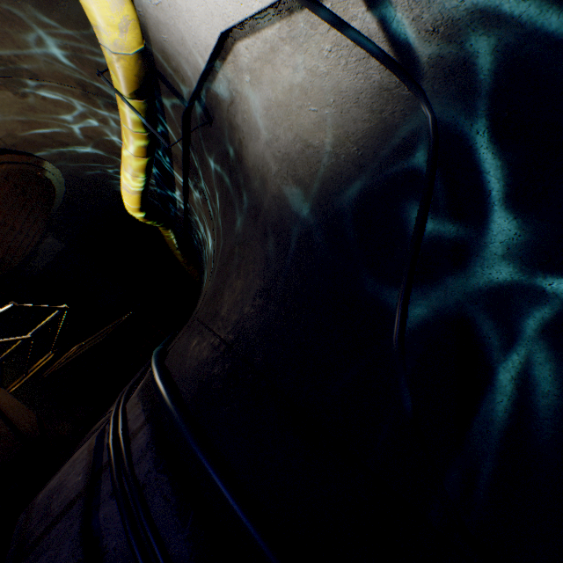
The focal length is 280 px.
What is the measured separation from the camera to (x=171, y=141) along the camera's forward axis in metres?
3.94

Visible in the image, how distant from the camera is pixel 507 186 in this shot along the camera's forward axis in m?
1.27

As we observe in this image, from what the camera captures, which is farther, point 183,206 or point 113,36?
point 183,206

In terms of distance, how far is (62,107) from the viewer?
175 inches

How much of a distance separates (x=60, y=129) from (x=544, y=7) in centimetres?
645

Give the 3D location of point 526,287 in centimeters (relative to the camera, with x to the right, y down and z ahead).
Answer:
(112, 3, 129)

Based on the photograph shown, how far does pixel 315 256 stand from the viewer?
2.01 meters

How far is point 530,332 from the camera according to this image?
1.28m

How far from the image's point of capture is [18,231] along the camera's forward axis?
19.9ft

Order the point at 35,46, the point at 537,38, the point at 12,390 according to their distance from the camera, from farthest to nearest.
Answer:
the point at 12,390
the point at 35,46
the point at 537,38

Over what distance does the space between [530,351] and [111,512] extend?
2.65 m

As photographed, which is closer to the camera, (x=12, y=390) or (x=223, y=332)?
(x=223, y=332)

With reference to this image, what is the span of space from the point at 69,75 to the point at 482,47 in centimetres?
495

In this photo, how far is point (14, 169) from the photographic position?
520 centimetres

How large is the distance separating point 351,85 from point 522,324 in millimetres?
1528

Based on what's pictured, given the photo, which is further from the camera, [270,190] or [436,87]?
[270,190]

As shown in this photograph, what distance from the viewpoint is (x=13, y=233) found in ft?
19.8

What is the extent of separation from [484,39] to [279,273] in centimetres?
165

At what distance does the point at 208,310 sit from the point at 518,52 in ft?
9.23

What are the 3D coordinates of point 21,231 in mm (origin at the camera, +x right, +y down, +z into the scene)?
(-5750, -1099, 6227)

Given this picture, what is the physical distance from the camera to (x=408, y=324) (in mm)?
1584

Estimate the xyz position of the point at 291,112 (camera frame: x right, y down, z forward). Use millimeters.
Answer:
(72, -1201, 1997)

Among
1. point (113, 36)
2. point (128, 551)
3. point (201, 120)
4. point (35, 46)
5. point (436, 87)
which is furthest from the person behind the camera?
point (35, 46)
